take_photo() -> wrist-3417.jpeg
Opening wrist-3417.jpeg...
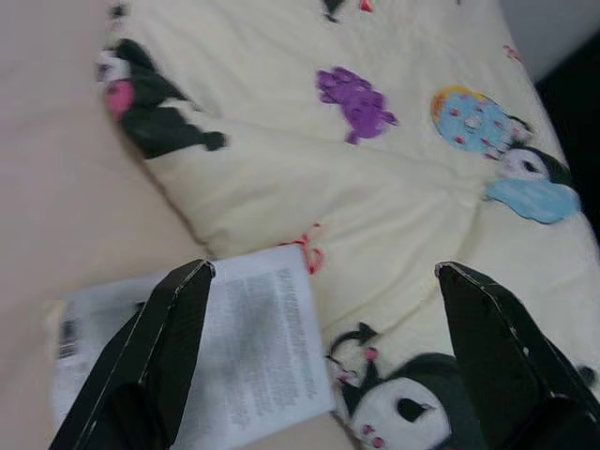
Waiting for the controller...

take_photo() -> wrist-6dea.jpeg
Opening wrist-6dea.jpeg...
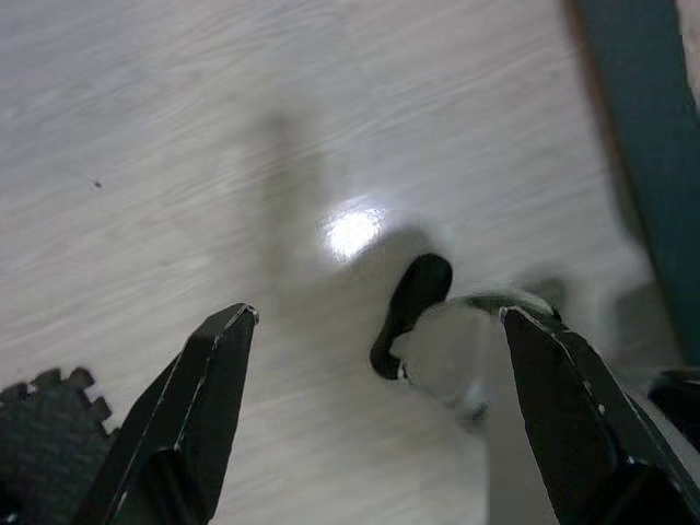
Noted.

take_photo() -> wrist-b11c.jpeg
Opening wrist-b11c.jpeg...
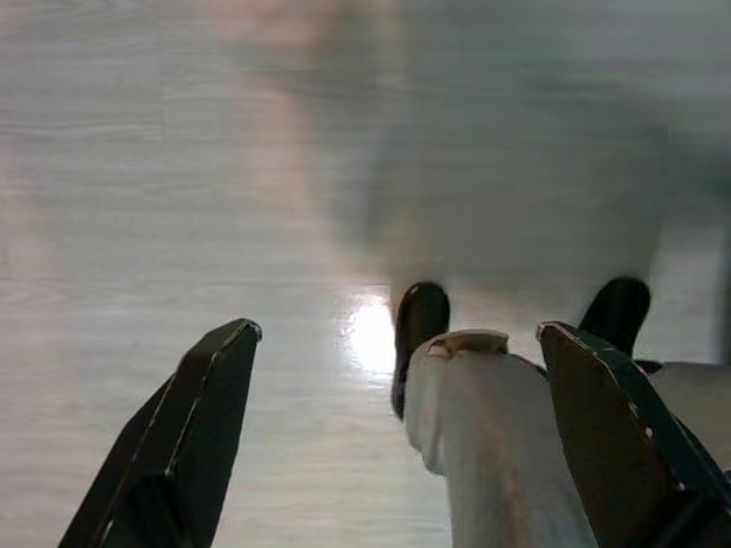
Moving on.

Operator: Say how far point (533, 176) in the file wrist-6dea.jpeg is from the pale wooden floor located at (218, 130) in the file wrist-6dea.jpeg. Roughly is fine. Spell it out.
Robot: Forty-two centimetres
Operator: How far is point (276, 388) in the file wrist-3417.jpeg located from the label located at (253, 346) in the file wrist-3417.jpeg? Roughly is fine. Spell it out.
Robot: Four centimetres
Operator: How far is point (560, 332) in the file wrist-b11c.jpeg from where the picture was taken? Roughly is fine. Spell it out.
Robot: Ten centimetres
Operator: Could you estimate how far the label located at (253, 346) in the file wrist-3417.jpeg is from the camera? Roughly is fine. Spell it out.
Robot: Thirty centimetres
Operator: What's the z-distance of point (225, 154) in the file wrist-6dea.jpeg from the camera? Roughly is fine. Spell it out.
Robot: Fifty-eight centimetres
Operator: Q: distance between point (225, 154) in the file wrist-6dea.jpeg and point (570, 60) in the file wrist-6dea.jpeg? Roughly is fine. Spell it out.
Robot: Forty-seven centimetres
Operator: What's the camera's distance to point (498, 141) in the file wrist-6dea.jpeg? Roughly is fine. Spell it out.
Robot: Fifty-eight centimetres
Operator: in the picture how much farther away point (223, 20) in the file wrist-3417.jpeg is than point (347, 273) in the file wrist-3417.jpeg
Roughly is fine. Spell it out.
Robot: Nine centimetres
